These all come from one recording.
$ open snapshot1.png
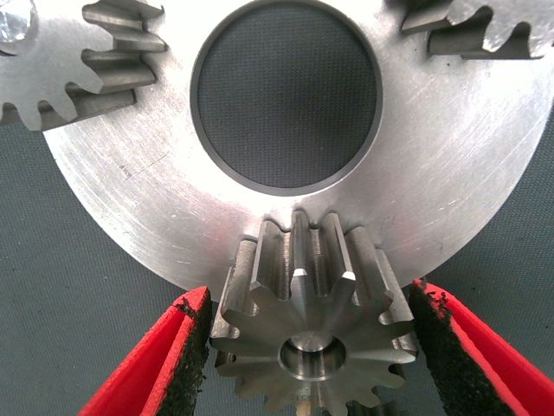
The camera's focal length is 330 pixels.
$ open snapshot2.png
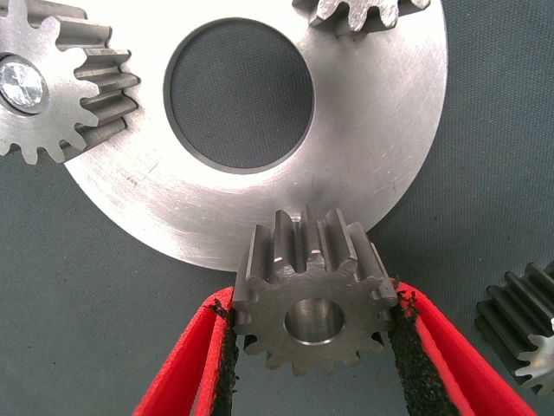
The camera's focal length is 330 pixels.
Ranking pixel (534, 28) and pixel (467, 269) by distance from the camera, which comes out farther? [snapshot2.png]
pixel (467, 269)
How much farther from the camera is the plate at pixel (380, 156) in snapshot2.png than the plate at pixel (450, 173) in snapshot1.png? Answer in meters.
0.026 m
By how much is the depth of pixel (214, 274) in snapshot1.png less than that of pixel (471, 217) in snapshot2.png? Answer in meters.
0.029 m
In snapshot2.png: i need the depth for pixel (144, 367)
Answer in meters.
approximately 0.176 m
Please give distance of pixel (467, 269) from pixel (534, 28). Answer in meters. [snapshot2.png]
approximately 0.097 m
